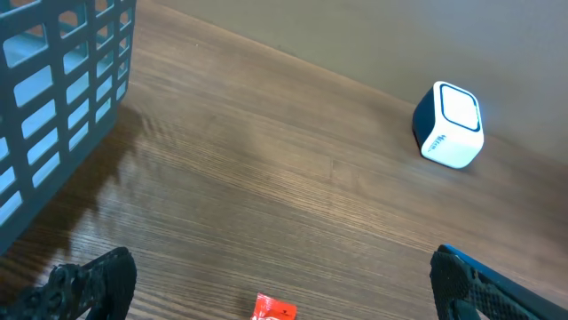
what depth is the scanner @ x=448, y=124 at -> 44.0 centimetres
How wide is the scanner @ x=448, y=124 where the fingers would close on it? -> 11.7 centimetres
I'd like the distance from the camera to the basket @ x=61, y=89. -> 17.0 centimetres
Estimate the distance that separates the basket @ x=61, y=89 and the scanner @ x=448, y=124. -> 47.0 centimetres
